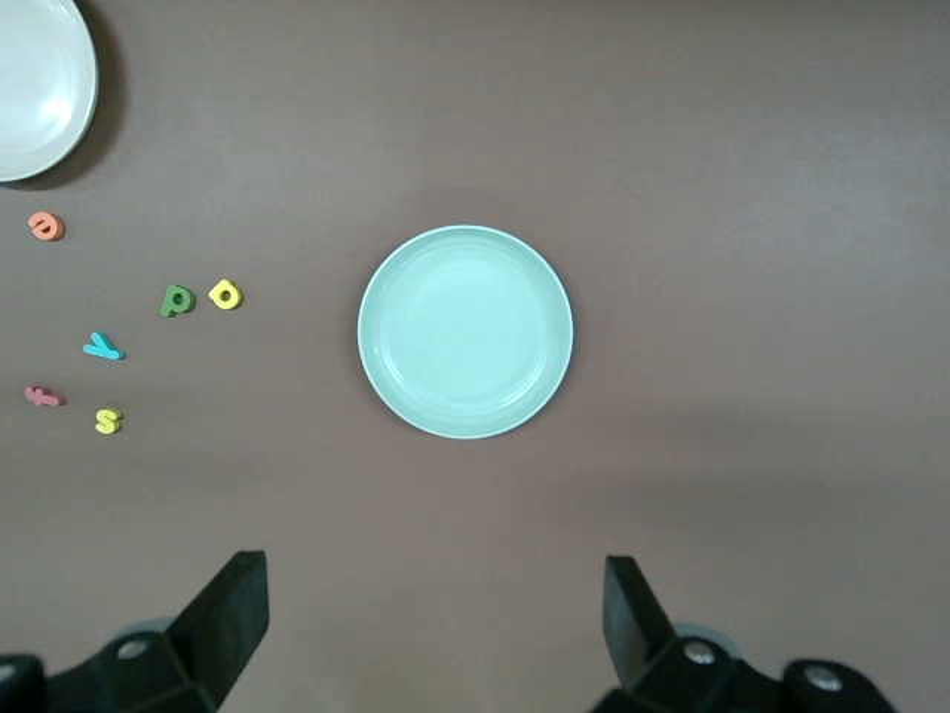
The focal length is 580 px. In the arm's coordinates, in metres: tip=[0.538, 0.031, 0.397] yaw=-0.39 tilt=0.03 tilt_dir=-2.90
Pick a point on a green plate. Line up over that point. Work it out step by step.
Green plate: at (465, 331)
Where the gripper would land: (472, 366)
Offset right in the picture ≈ -0.006 m
Offset up in the picture ≈ 0.034 m
Picture right, in the arm's axes = (cos(yaw), sin(yaw)) = (cos(-0.39), sin(-0.39)) = (0.925, -0.380)
Picture up, in the arm's axes = (-sin(yaw), cos(yaw)) = (0.380, 0.925)
Move = offset right * picture right + offset up * picture up = -0.006 * (0.925, -0.380) + 0.034 * (0.380, 0.925) = (0.007, 0.034) m
Goal = tip + move = (0.538, 0.031) + (0.007, 0.034) = (0.545, 0.065) m
Distance to move = sqrt(0.007^2 + 0.034^2) = 0.035 m
Lined up already (within 0.02 m)? 0.035 >= 0.02, so no
